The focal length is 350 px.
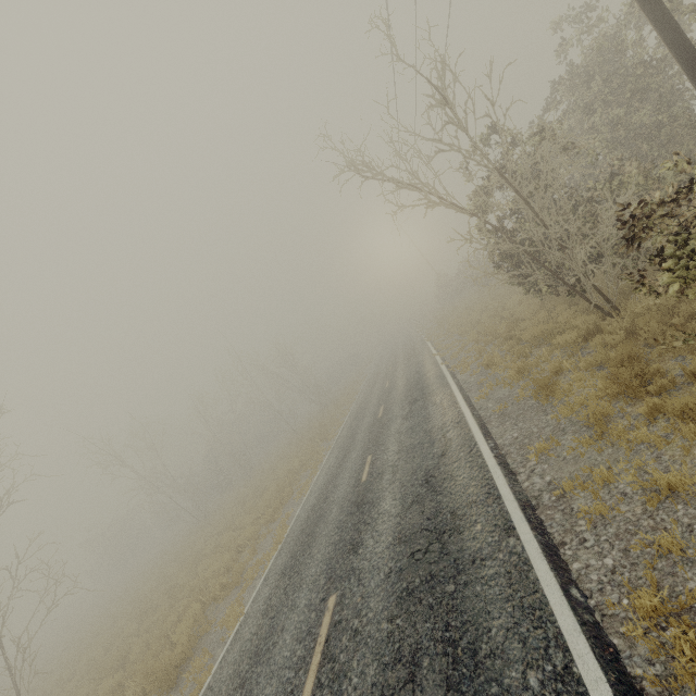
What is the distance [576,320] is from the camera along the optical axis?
885 centimetres

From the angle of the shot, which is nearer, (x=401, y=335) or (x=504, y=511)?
(x=504, y=511)

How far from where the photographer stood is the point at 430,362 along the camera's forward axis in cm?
1914

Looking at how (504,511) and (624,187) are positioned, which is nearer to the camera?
(504,511)

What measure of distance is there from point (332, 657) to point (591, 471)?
181 inches

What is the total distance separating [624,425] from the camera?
17.0 ft

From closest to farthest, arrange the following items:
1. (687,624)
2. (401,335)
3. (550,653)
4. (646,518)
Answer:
(687,624)
(550,653)
(646,518)
(401,335)

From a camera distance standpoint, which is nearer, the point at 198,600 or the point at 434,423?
the point at 434,423

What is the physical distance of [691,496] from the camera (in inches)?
148

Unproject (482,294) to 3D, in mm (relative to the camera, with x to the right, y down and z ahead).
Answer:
(10438, -4184, 27047)

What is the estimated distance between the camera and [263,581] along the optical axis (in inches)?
376

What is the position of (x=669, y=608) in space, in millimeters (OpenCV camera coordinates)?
(2794, 2264, 3025)

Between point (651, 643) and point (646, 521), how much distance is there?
132 cm

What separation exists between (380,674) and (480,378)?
9011mm

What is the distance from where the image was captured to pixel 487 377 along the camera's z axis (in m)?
11.2

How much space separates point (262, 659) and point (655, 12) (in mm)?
13396

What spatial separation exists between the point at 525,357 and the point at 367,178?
7.03m

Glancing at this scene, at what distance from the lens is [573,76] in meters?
12.8

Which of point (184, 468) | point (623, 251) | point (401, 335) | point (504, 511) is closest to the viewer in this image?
point (504, 511)

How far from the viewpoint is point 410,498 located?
749 centimetres

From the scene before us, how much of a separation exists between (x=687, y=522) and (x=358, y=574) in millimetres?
4934
